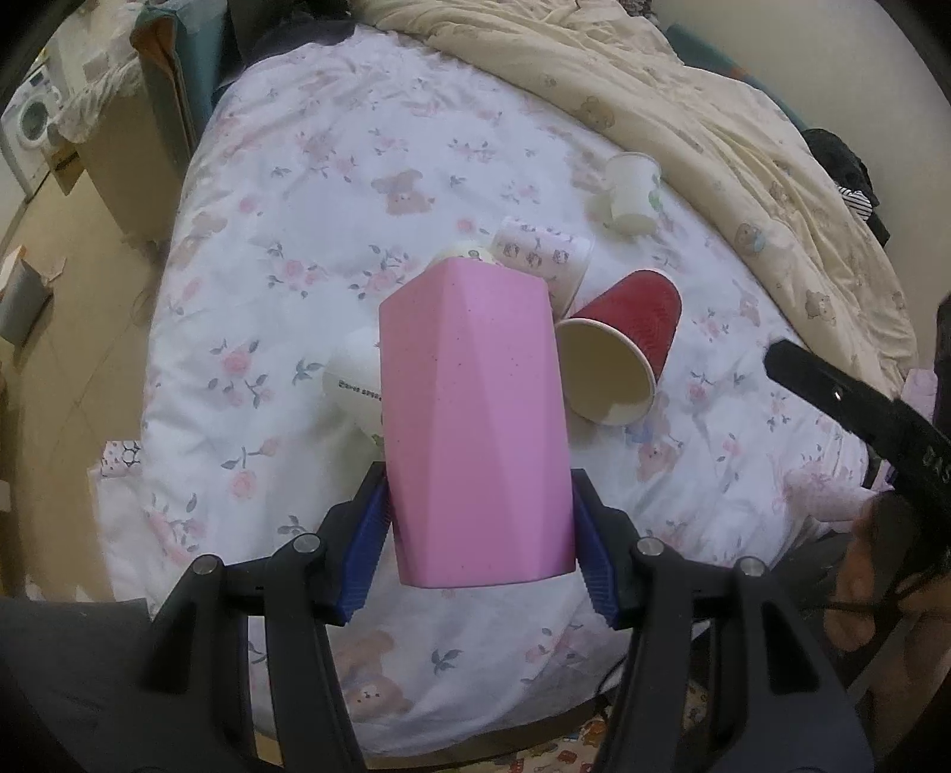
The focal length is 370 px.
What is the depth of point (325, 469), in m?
0.204
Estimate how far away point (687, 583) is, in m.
0.061
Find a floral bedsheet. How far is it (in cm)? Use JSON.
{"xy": [351, 159], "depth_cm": 31.0}
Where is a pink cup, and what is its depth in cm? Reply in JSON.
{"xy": [474, 409], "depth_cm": 9.6}
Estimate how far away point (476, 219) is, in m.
0.321
